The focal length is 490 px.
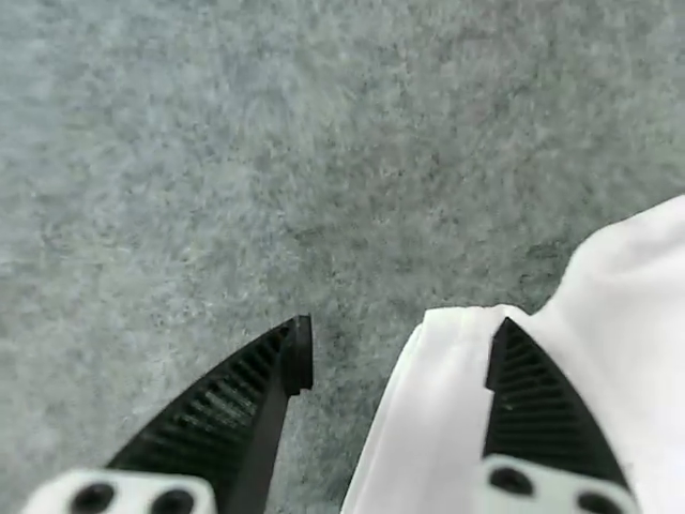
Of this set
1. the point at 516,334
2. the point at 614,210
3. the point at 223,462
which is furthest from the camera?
the point at 614,210

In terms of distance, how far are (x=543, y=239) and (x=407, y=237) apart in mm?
39

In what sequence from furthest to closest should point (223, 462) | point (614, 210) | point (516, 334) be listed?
point (614, 210)
point (516, 334)
point (223, 462)

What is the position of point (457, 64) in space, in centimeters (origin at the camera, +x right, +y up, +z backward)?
(3.4, 5.0, -13.0)

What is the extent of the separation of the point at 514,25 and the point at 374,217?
63 millimetres

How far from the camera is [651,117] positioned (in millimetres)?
136

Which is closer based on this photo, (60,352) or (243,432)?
(243,432)

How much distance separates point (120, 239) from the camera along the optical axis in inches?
4.99

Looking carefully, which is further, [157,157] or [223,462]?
[157,157]

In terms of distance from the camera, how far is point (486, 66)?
0.131 metres

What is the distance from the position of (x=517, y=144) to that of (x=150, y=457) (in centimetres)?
11.6

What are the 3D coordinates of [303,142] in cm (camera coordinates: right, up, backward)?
(-0.7, 2.9, -12.8)

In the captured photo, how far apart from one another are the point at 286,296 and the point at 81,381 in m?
0.058

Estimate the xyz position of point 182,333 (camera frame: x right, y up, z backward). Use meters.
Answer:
(-0.040, -0.022, -0.131)

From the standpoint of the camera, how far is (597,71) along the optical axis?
13.4cm

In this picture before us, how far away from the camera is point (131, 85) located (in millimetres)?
123

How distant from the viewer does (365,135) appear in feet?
0.425

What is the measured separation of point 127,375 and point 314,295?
0.054 meters

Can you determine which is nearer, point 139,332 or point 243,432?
point 243,432

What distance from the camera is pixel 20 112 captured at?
0.122 m

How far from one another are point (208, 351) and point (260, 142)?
5.8 centimetres

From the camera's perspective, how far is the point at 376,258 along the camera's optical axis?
0.437 ft

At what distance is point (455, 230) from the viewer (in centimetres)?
13.5
